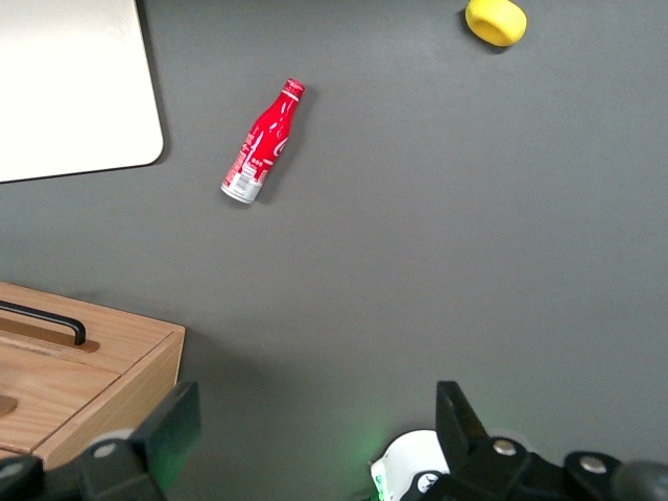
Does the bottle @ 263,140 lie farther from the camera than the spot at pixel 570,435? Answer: no
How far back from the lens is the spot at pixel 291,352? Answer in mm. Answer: Depth: 683 millimetres.
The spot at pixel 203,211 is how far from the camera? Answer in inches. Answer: It's roughly 25.1 inches from the lens.
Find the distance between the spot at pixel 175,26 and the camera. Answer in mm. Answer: Depth: 586 millimetres.
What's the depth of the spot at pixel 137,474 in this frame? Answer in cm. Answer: Looks like 8.3 centimetres.
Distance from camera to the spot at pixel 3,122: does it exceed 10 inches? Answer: yes
